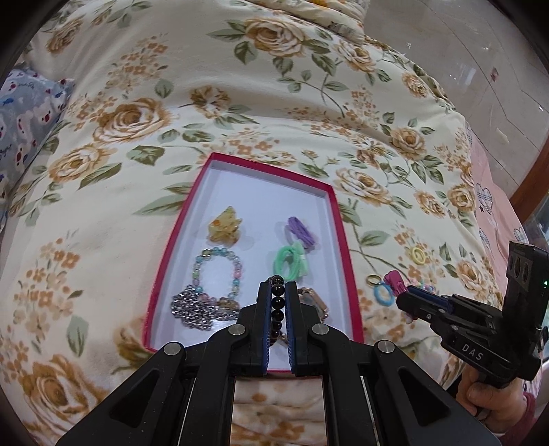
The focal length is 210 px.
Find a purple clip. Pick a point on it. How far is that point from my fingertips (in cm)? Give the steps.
Where the fingertips would meet: at (277, 289), depth ≈ 13.1 cm
Purple clip: at (296, 226), depth ≈ 27.8 cm
Forward = object depth − fingertip depth = 27.8 − 13.1 = 14.7 cm
Right of the fingertips ≈ 2.4 cm
Down from the fingertips ≈ -4.5 cm
Straight-line distance = √(forward² + right² + down²) = √(14.7² + 2.4² + (-4.5)²) = 15.6 cm
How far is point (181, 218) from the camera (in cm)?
22.4
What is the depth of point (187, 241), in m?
0.23
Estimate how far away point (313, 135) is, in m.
0.49
